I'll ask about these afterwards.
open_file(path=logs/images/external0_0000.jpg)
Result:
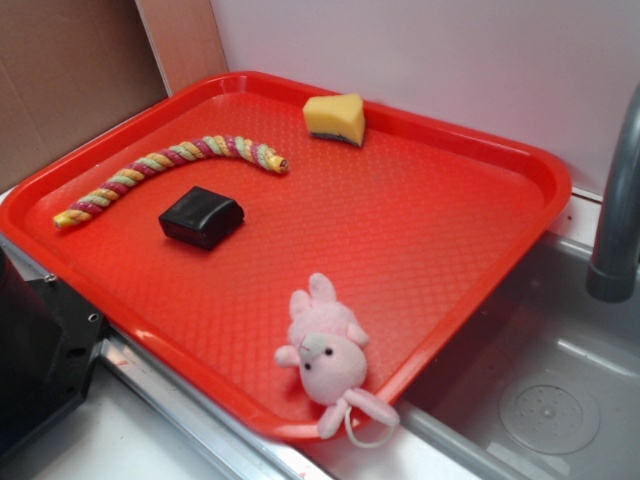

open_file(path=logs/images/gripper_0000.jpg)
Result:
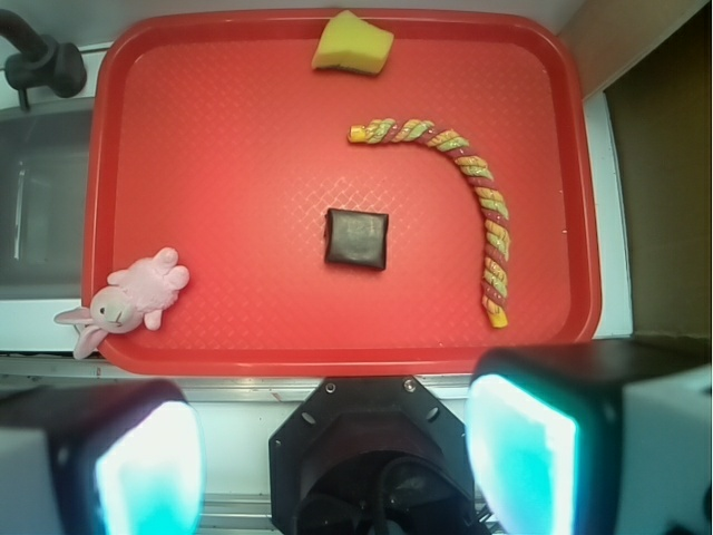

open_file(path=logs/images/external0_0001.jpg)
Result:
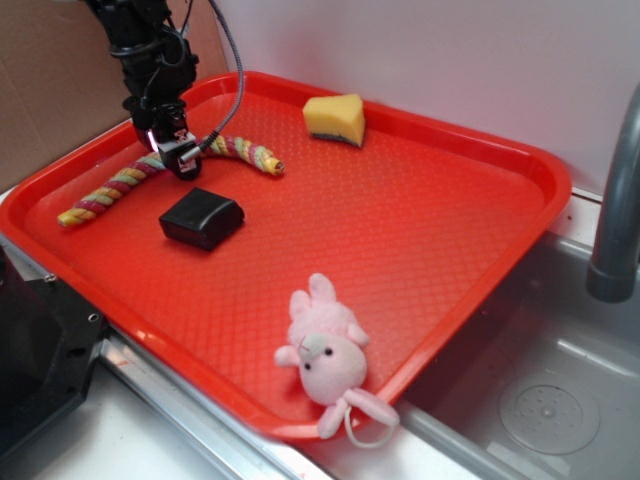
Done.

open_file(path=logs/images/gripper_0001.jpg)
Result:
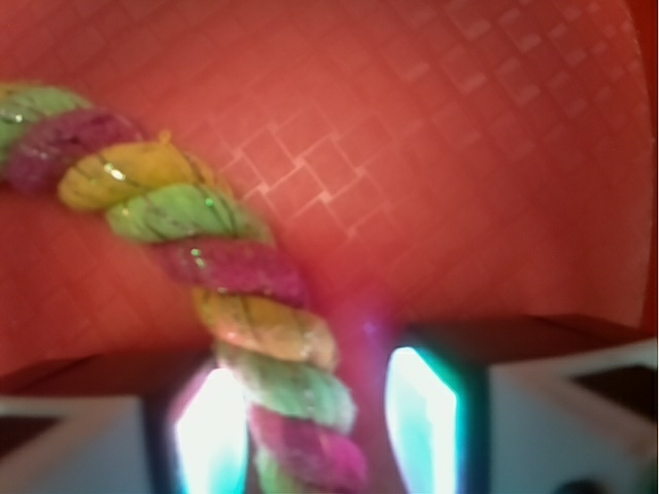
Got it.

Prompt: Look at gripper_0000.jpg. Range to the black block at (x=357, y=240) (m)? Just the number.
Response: 0.270

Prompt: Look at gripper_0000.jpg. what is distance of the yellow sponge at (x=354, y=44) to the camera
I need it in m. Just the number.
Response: 0.289

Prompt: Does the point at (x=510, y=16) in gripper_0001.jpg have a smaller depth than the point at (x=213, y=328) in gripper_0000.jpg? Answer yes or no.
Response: yes

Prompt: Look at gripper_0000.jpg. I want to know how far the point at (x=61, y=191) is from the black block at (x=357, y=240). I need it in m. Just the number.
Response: 0.250

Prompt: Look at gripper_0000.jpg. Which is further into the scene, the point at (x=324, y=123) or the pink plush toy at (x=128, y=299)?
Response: point at (x=324, y=123)

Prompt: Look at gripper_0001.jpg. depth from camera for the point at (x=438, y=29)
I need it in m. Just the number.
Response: 0.070

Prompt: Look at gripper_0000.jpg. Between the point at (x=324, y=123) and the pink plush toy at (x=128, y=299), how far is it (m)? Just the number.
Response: 0.203

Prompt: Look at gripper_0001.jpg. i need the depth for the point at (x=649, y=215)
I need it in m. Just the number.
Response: 0.074

